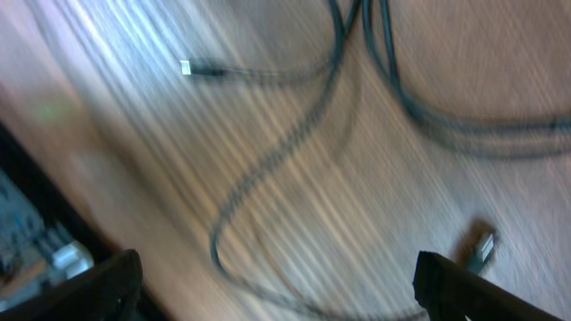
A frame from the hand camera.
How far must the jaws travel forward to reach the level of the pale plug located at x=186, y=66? 11.8 centimeters
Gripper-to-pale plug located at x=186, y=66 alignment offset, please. 6.2 centimeters to the left; 4.9 centimeters up
